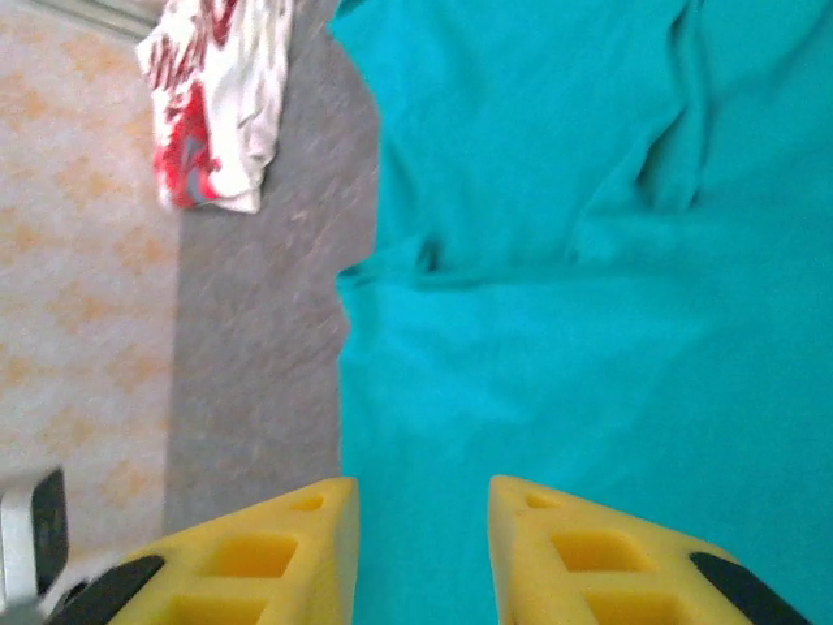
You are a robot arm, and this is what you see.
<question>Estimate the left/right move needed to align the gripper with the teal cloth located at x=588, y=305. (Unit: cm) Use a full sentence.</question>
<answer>Measured left/right from the fingertips, the teal cloth located at x=588, y=305 sits 6.1 cm right.</answer>
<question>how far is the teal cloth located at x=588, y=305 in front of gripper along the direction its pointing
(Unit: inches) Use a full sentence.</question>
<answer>Along the tool axis, the teal cloth located at x=588, y=305 sits beyond the tool tip by 3.9 in.</answer>
